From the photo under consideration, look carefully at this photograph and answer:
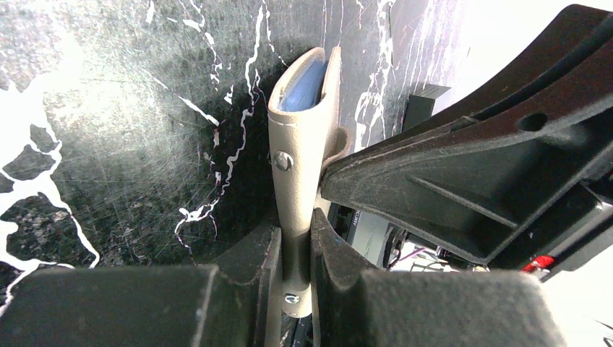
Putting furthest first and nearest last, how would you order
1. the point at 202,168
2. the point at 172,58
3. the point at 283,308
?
the point at 283,308, the point at 202,168, the point at 172,58

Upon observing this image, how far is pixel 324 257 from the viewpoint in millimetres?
85

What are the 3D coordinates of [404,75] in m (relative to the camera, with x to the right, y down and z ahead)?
(0.093, -0.091, 0.281)

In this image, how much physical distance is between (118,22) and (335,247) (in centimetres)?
8.0

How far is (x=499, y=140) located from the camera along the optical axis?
0.362 feet

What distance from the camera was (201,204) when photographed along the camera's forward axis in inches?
4.43

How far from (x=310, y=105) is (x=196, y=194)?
0.167 feet

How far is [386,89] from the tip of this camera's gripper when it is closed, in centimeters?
15.1

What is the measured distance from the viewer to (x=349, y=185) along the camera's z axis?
13.3 cm

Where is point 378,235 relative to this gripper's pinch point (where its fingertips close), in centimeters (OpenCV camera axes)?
(6.9, 3.3, 11.7)

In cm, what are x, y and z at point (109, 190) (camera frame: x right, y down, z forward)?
(-5.1, 0.4, 8.2)

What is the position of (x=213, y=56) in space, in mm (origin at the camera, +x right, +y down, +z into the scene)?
(-27, -37, 97)

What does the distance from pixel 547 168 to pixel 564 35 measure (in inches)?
1.98

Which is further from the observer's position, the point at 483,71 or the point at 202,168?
the point at 483,71

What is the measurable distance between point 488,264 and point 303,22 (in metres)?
0.135

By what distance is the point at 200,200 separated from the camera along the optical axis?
11.2cm

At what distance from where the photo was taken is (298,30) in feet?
0.424

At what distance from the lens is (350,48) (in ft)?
0.573

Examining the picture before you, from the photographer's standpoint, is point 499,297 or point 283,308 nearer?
point 499,297

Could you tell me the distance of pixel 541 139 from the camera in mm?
113

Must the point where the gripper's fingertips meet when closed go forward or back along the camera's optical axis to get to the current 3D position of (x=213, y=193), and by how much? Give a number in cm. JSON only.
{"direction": "back", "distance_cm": 3.3}

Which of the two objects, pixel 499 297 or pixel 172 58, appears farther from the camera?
pixel 172 58

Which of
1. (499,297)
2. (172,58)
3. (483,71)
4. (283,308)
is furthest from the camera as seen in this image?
(483,71)

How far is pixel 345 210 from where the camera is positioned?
207mm

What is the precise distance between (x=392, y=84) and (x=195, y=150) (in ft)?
0.664

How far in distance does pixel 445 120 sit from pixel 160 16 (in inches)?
4.29

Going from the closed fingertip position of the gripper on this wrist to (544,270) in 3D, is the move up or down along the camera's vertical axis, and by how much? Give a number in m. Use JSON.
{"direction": "down", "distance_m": 0.021}
